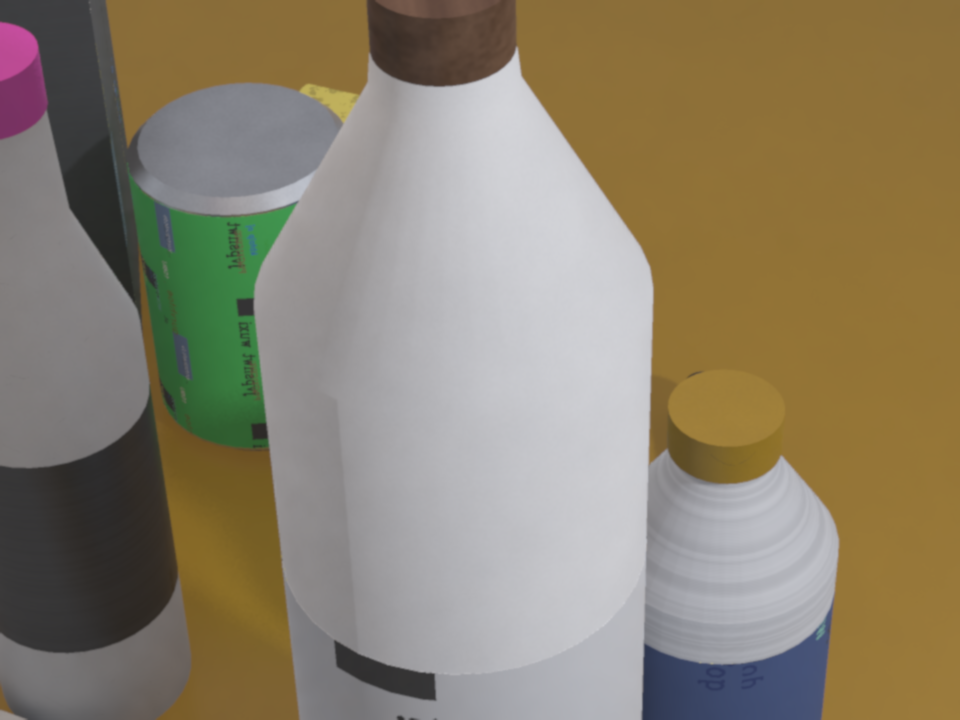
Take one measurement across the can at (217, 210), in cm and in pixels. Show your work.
True span ~ 12.1 cm
Edges: (171, 417), (247, 83)
Apparent span = sqrt((247 - 171)**2 + (417 - 83)**2) = 343 px
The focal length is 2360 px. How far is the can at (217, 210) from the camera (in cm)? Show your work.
Distance = focal length * true span / apparent span = 2360 * 12.1 / 343 = 83.3 cm
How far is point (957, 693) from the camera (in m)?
0.733
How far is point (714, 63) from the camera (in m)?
1.007
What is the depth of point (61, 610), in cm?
68.9
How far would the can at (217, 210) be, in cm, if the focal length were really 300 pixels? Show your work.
Distance = focal length * true span / apparent span = 300 * 12.1 / 343 = 10.6 cm
